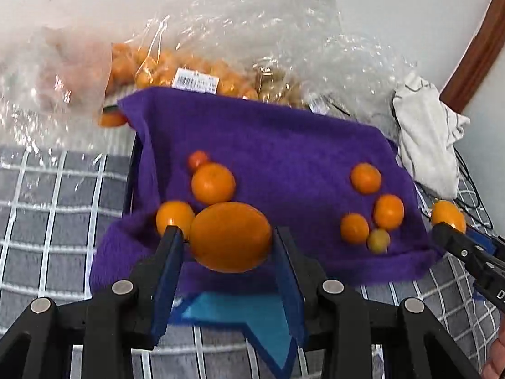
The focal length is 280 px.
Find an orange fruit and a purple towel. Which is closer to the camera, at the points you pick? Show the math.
Orange fruit: at (229, 237), depth ≈ 11.2 cm
Purple towel: at (290, 161), depth ≈ 32.7 cm
Compare the depths: 11.2 < 32.7
Closer to the camera: orange fruit
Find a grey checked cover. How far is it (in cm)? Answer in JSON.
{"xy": [2, 227], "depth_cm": 18.7}
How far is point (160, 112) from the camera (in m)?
0.300
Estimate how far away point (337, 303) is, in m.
0.068
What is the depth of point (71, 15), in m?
0.336
